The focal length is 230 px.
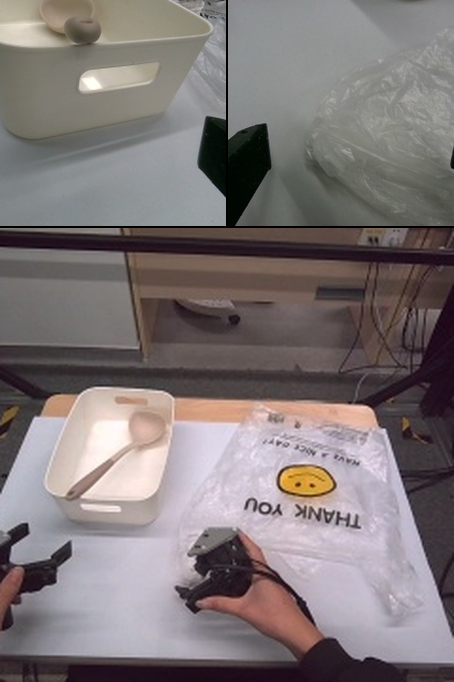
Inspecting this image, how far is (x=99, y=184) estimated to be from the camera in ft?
0.617

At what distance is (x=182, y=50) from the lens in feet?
0.657

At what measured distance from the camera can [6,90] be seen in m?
0.161

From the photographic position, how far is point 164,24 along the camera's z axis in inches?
10.74

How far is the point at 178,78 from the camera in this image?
227 millimetres

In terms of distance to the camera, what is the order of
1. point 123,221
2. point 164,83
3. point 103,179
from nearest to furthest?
point 123,221 → point 103,179 → point 164,83

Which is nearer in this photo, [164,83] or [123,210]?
[123,210]

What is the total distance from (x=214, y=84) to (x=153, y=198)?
0.691ft

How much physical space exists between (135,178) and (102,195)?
0.034 metres

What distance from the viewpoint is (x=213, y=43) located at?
42.6 centimetres

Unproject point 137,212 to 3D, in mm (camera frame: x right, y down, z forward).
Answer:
(18, 74, 178)

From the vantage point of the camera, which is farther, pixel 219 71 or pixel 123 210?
pixel 219 71

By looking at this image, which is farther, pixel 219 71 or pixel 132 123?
pixel 219 71

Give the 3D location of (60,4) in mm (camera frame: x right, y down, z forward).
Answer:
(-88, -181, 380)

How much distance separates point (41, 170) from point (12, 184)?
25 mm

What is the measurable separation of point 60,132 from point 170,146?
4.23 inches

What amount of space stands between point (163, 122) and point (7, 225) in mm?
180

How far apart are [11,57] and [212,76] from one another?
0.296 meters

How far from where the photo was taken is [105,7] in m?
0.371

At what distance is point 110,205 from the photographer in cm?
17.7

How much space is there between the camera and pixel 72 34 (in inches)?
5.50

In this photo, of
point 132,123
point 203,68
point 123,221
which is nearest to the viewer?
point 123,221

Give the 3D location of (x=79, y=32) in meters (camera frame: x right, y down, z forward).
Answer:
(-0.020, -0.047, 0.136)
